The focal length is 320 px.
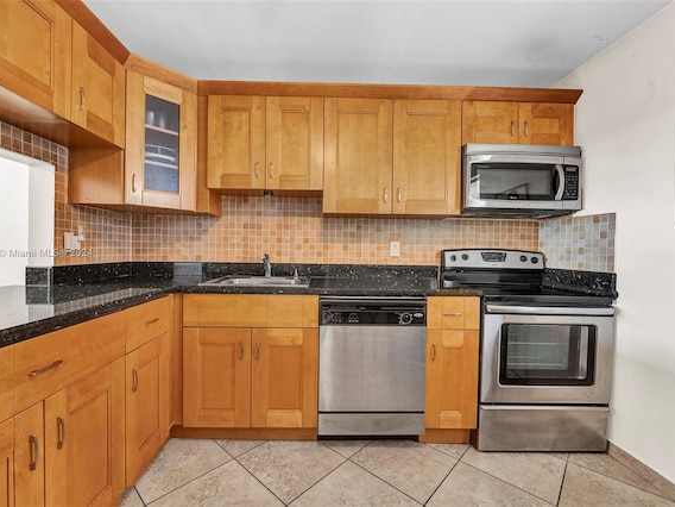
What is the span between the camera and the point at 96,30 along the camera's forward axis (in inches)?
58.7

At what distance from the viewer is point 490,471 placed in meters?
1.78

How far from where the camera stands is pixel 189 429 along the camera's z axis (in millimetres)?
1911

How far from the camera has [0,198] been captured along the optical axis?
158 cm

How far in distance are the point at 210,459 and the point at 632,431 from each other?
7.55 ft

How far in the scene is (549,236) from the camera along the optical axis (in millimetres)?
2511

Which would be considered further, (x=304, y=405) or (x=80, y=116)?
(x=304, y=405)

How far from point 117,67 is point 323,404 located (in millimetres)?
2217

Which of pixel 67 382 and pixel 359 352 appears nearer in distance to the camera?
pixel 67 382

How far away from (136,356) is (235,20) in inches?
70.8

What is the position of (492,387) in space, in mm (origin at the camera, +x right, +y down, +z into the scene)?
(900, 782, 1950)

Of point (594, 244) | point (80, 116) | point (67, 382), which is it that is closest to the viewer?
point (67, 382)

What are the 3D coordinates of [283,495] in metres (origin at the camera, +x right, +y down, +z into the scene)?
(-0.26, 1.15, 1.53)

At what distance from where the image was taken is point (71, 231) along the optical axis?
1.83 m

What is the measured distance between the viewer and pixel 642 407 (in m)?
1.80

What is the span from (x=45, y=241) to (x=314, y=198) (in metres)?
1.66

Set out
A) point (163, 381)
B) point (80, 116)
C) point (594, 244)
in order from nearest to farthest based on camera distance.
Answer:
point (80, 116) < point (163, 381) < point (594, 244)

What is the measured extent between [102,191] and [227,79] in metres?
1.17

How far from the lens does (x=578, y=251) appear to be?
2250 millimetres

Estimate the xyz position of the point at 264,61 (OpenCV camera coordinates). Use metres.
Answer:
(-0.48, -1.25, 2.09)

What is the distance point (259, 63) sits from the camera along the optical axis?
212 cm

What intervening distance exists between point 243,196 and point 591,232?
7.78 feet
